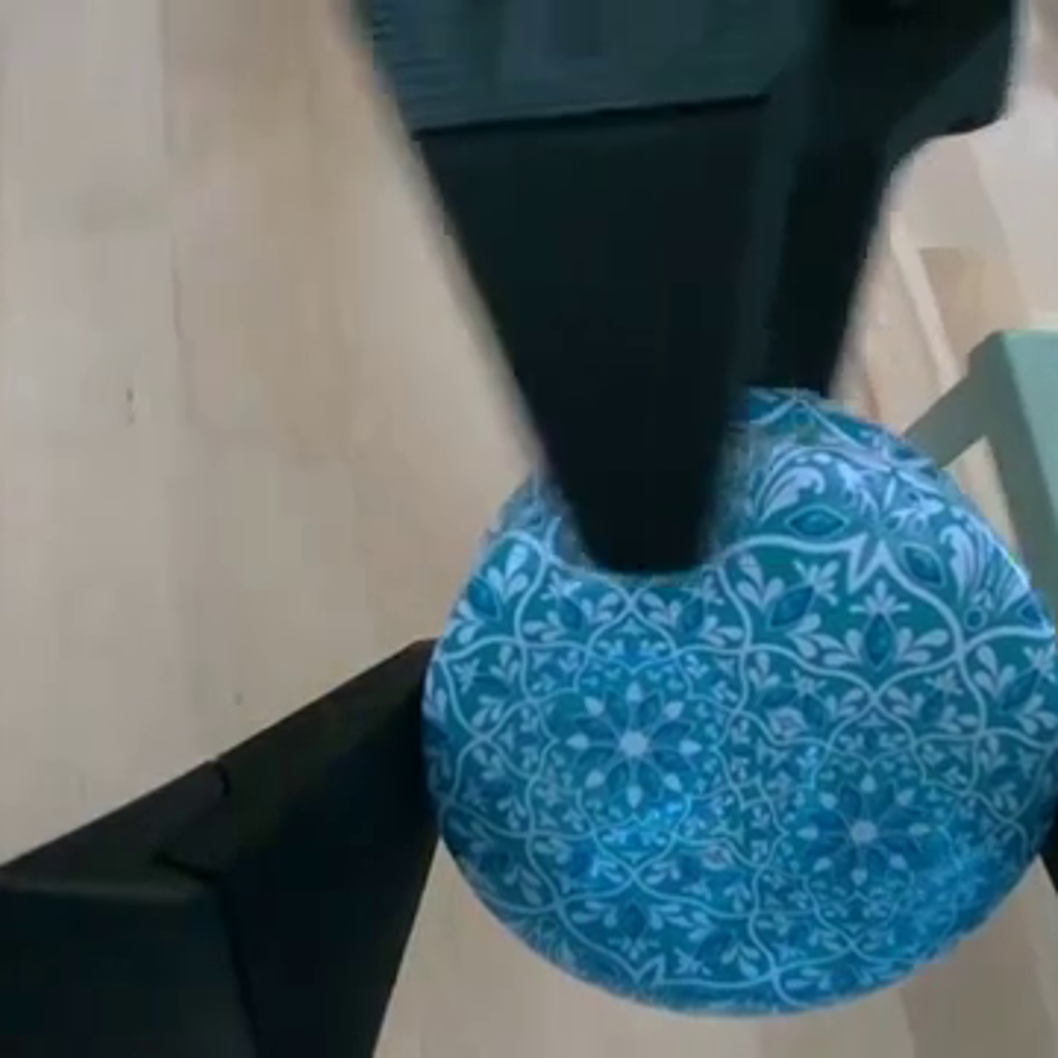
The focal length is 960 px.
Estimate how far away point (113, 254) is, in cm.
29.5
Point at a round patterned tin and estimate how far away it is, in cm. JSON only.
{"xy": [750, 736], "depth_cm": 8.6}
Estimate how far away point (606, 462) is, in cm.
7.8
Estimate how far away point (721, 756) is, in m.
0.086
